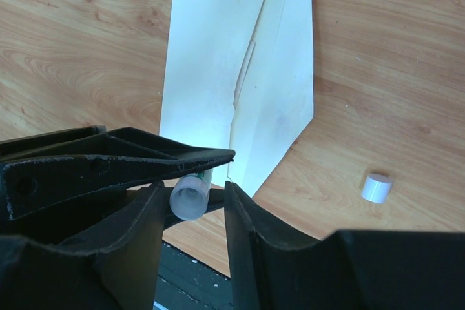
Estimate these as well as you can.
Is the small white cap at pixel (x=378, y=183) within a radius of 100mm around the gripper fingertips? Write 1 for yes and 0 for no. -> 0
